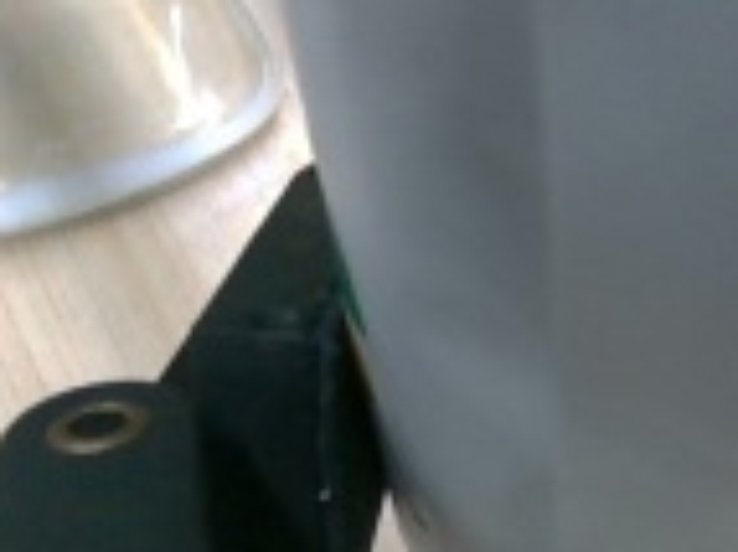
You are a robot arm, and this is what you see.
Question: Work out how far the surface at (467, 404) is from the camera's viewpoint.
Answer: 6.5 cm

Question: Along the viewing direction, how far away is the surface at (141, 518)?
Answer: 6.6 cm

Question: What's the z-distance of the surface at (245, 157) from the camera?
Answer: 20.8 cm

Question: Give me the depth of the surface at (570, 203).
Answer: 4.9 cm

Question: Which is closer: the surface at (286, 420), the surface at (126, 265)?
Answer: the surface at (286, 420)

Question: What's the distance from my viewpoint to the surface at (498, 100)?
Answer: 4.7 cm

